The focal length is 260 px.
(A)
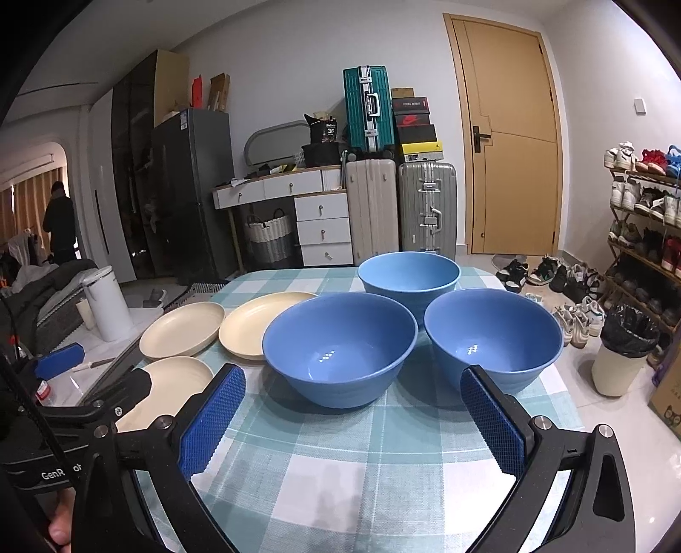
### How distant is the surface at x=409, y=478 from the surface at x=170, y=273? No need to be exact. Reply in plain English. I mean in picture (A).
A straight line from the surface at x=170, y=273 to the surface at x=409, y=478 would be 2.5 m long.

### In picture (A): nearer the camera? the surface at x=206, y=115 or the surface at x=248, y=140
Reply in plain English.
Between the surface at x=206, y=115 and the surface at x=248, y=140, the one that comes first in depth is the surface at x=206, y=115.

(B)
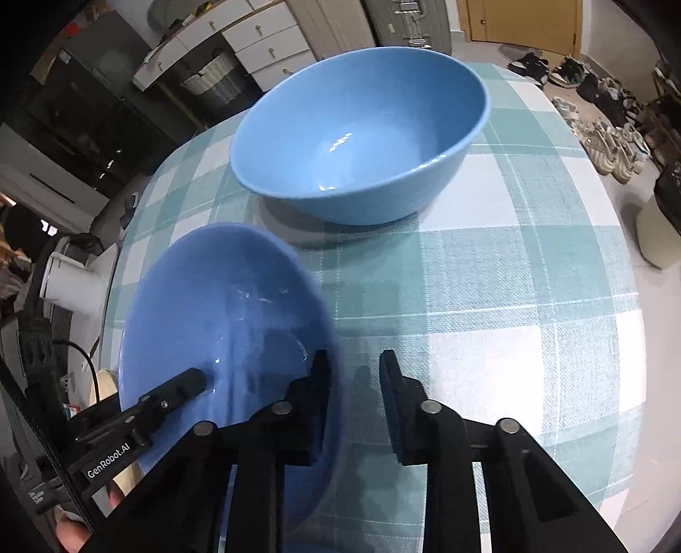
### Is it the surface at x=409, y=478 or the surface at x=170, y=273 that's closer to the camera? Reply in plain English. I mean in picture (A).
Comparing the surface at x=409, y=478 and the surface at x=170, y=273, the smaller distance from the camera belongs to the surface at x=409, y=478.

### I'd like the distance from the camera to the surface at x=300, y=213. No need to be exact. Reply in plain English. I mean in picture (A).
Looking through the camera, the surface at x=300, y=213 is about 1.6 m away.

